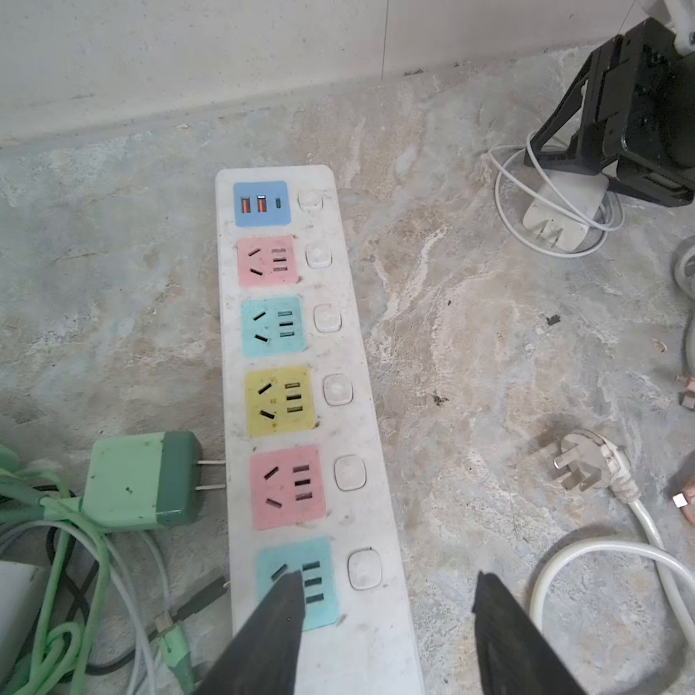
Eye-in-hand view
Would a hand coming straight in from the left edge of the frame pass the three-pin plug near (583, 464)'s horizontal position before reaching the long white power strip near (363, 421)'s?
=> no
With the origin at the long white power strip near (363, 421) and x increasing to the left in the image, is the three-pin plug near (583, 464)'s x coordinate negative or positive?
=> negative
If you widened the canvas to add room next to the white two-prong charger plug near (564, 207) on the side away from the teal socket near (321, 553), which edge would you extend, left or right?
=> right
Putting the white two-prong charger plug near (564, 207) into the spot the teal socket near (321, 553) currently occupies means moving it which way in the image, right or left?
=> left
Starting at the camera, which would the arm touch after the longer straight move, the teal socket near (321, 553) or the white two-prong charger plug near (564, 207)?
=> the white two-prong charger plug
